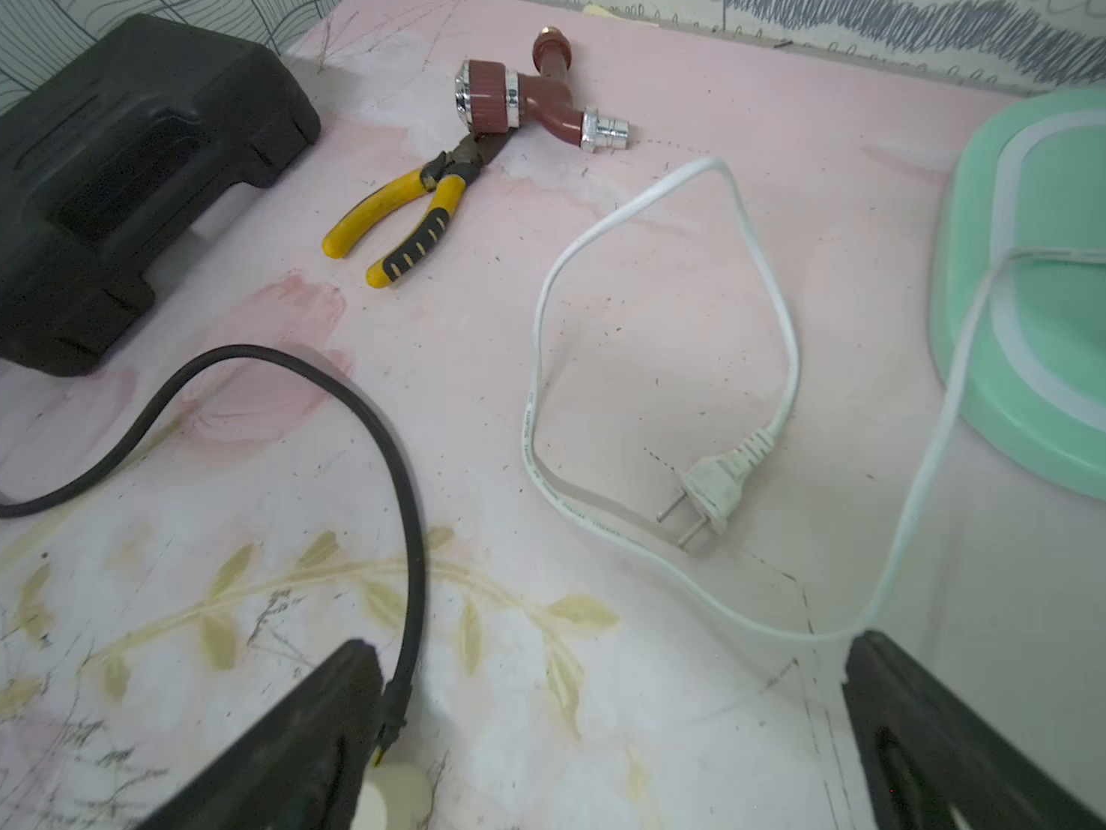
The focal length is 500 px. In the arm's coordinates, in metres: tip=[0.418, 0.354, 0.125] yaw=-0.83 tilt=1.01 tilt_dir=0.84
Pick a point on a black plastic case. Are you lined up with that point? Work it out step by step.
Black plastic case: at (90, 192)
Where the gripper would land if lowered straight down: (654, 683)
Error right in the image ≈ -0.330 m
Error up in the image ≈ 0.238 m
Image right, in the arm's axes = (cos(yaw), sin(yaw)) = (cos(-0.83), sin(-0.83)) = (0.675, -0.738)
Image up, in the arm's axes = (-sin(yaw), cos(yaw)) = (0.738, 0.675)
Move = error right · image right + error up · image up = -0.330 · (0.675, -0.738) + 0.238 · (0.738, 0.675) = (-0.047, 0.404) m
Target = tip + move = (0.418, 0.354) + (-0.047, 0.404) = (0.371, 0.758) m
Distance to move = √((-0.047)² + 0.404²) = 0.407 m
Lined up (within 0.02 m)? 0.407 ≥ 0.02, so no
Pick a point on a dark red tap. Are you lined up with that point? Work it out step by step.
Dark red tap: at (518, 102)
Where the gripper would land if lowered straight down: (654, 683)
Error right in the image ≈ -0.071 m
Error up in the image ≈ 0.298 m
Image right, in the arm's axes = (cos(yaw), sin(yaw)) = (cos(-0.83), sin(-0.83)) = (0.675, -0.738)
Image up, in the arm's axes = (-sin(yaw), cos(yaw)) = (0.738, 0.675)
Move = error right · image right + error up · image up = -0.071 · (0.675, -0.738) + 0.298 · (0.738, 0.675) = (0.172, 0.254) m
Target = tip + move = (0.418, 0.354) + (0.172, 0.254) = (0.590, 0.608) m
Distance to move = √(0.172² + 0.254²) = 0.307 m
Lined up (within 0.02 m)? 0.307 ≥ 0.02, so no
